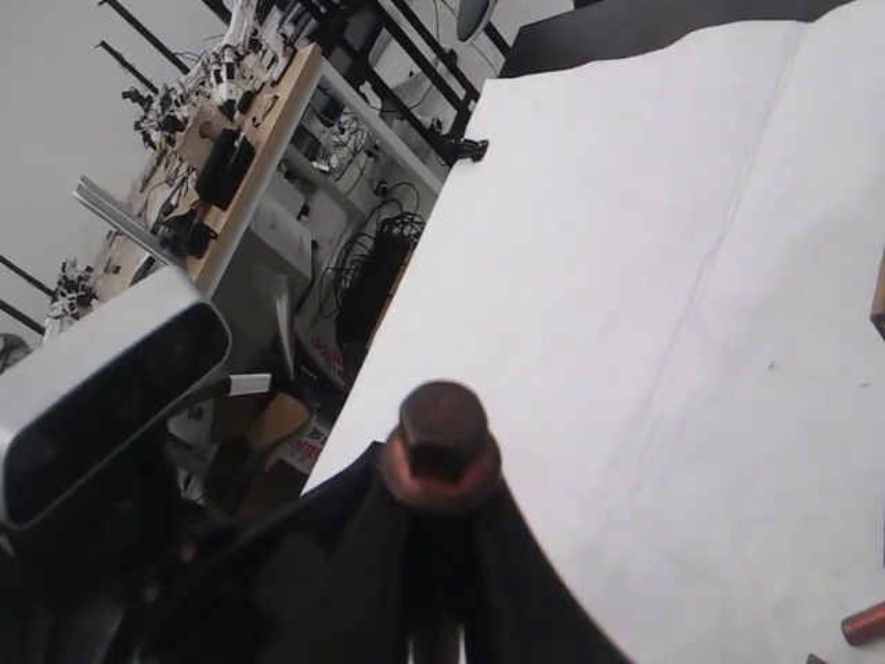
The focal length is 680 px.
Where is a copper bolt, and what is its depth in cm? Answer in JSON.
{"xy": [440, 462], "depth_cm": 9.2}
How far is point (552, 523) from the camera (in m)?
0.41
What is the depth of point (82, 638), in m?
0.17
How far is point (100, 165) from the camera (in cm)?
252.9
